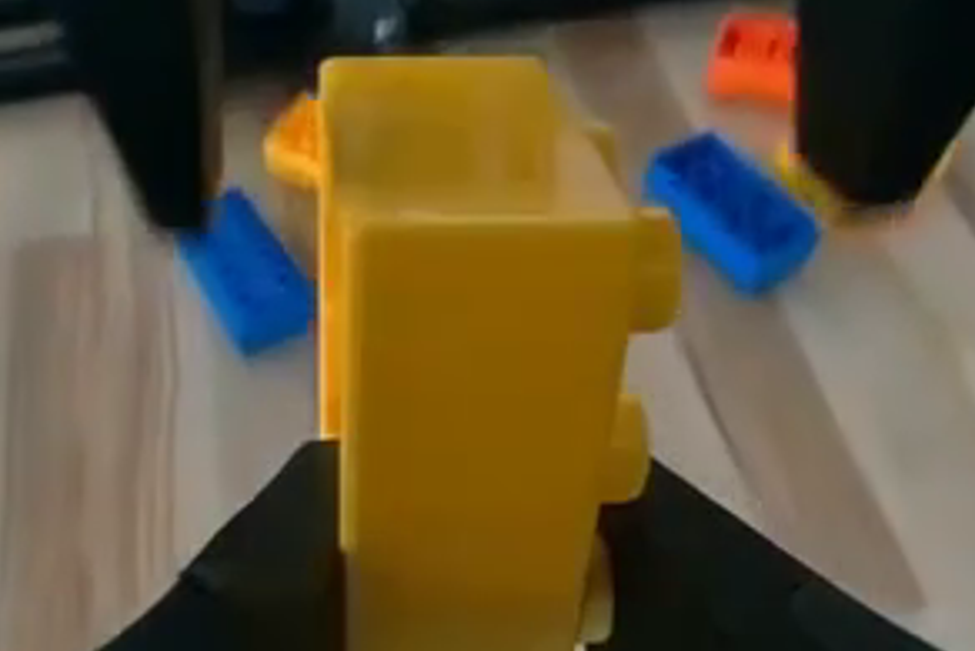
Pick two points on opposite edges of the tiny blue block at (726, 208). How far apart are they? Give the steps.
Physical size ≈ 6.9 cm
Opposite edges: (661, 153), (796, 268)
Apparent size = √((796 − 661)² + (268 − 153)²) = 177 px
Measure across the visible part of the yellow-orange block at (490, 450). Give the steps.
Physical size ≈ 2.4 cm
Opposite edges: (342, 450), (646, 450)
Apparent size = 646 − 342 = 304 px
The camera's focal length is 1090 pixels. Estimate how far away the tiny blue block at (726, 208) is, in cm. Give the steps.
Distance = focal length × physical size / apparent size = 1090 × 6.9 / 177 = 42.5 cm
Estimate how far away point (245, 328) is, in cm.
40.0
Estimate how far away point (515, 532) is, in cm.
8.3
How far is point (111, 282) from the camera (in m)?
0.43
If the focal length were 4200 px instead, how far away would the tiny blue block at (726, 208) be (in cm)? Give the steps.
Distance = focal length × physical size / apparent size = 4200 × 6.9 / 177 = 163.7 cm
